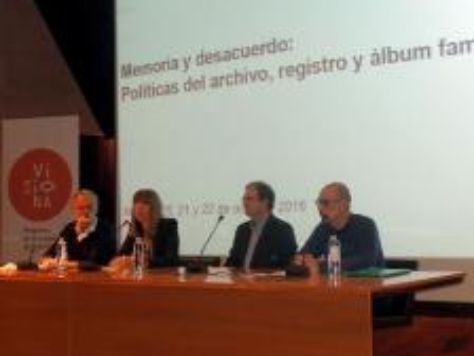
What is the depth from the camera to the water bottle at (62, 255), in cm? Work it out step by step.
Opposite edges: (60, 237), (62, 274)
Physical size parallel to the image plane ~ 16.2 cm
Size in pixels = sqrt((62 - 60)**2 + (274 - 237)**2) = 37 px
Focal length ~ 830 px
Distance from the camera = focal length * physical size / size in pixels = 830 * 16.2 / 37 = 363.4 cm
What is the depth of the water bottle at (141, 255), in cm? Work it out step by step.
Opposite edges: (141, 236), (139, 278)
Physical size parallel to the image plane ~ 17.1 cm
Size in pixels = sqrt((141 - 139)**2 + (278 - 236)**2) = 42 px
Distance from the camera = focal length * physical size / size in pixels = 830 * 17.1 / 42 = 337.9 cm
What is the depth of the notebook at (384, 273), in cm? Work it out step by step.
Opposite edges: (347, 273), (409, 273)
Physical size parallel to the image plane ~ 22.9 cm
Size in pixels = 409 - 347 = 62 px
Distance from the camera = focal length * physical size / size in pixels = 830 * 22.9 / 62 = 306.6 cm
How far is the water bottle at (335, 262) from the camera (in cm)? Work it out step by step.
Opposite edges: (333, 234), (335, 283)
Physical size parallel to the image plane ~ 17.9 cm
Size in pixels = sqrt((335 - 333)**2 + (283 - 234)**2) = 49 px
Distance from the camera = focal length * physical size / size in pixels = 830 * 17.9 / 49 = 303.2 cm
